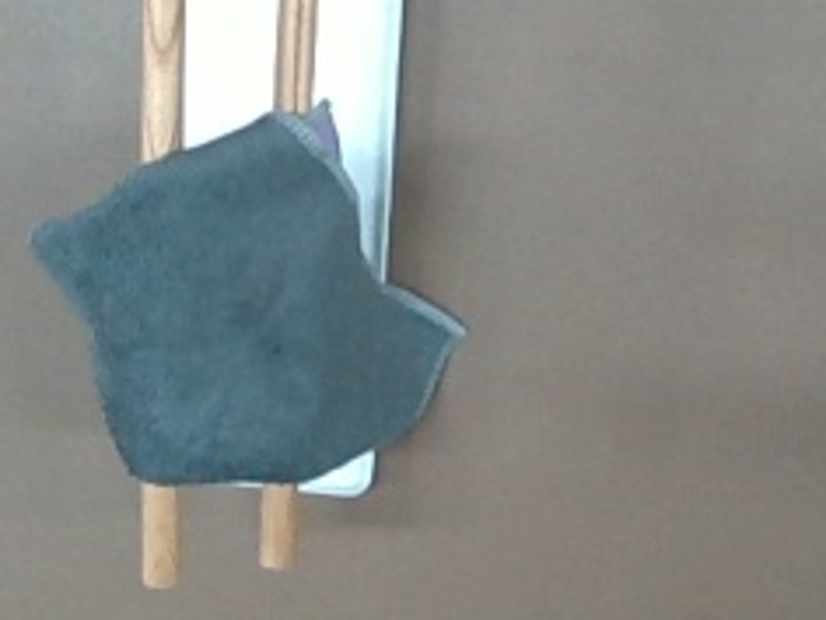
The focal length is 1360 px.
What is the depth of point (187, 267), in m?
0.477
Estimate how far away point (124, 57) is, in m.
0.594
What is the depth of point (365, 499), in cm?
61.9
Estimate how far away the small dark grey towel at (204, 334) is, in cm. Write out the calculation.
True span ≈ 10.9 cm
Edges: (99, 387), (362, 255)
Span in the image = √((362 − 99)² + (387 − 255)²) = 294 px
Distance = focal length × true span / span in the image = 1360 × 10.9 / 294 = 50.4 cm
